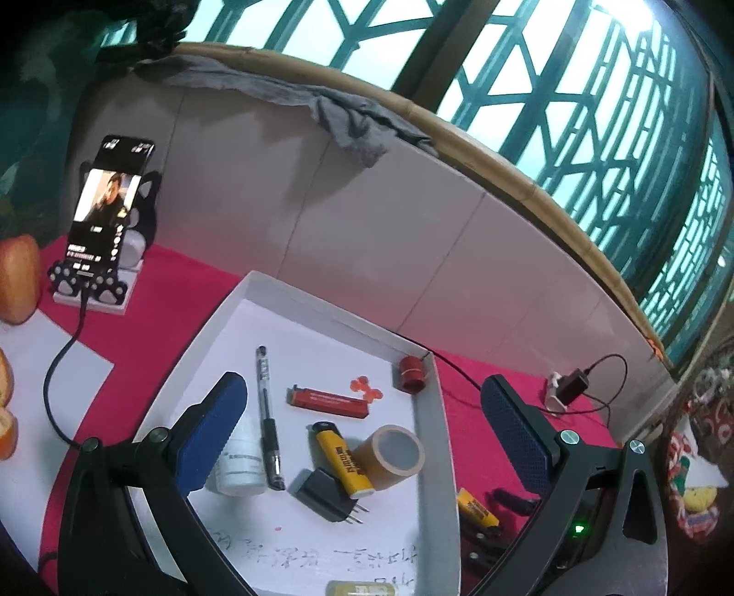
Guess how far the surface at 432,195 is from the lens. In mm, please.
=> 316 mm.
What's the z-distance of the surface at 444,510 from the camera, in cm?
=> 19.5 cm.
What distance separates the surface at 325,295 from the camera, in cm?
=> 38.3 cm.
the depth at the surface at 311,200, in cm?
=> 31.1 cm.
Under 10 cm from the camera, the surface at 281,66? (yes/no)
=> No.
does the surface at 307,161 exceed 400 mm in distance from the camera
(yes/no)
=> No.
